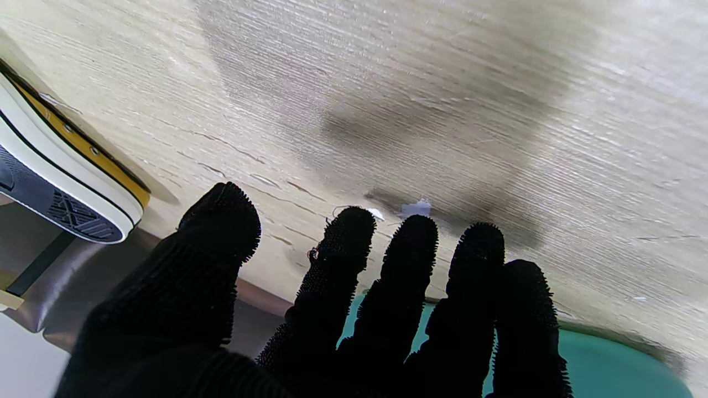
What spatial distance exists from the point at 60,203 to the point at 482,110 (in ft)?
1.05

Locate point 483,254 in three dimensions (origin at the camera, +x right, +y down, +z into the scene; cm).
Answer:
(4.8, 1.5, 10.5)

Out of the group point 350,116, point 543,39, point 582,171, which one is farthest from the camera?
point 350,116

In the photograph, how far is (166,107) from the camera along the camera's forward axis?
157 mm

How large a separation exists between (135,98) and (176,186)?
0.11m

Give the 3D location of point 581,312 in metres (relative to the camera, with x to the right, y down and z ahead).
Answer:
(0.116, 0.049, 0.147)

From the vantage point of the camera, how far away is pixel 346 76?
0.09 m

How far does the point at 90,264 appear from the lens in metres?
0.52

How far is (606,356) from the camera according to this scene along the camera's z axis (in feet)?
0.48

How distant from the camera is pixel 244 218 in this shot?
84mm

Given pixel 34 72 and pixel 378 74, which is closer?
pixel 378 74

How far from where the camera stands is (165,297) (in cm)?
6.1

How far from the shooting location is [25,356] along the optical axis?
1.484 ft

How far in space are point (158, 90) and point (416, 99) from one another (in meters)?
0.13

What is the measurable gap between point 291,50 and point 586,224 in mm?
112

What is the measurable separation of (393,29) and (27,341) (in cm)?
68.6

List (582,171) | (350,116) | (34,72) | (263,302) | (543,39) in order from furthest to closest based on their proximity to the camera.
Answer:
1. (263,302)
2. (34,72)
3. (350,116)
4. (582,171)
5. (543,39)

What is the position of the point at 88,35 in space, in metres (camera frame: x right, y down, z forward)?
(-0.116, -0.079, 0.134)

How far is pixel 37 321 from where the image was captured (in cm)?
47.4

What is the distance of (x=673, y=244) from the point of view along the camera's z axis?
0.09 meters

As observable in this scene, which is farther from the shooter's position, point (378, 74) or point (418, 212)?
point (418, 212)

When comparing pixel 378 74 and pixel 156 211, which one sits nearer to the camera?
pixel 378 74

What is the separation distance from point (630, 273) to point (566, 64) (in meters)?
0.09
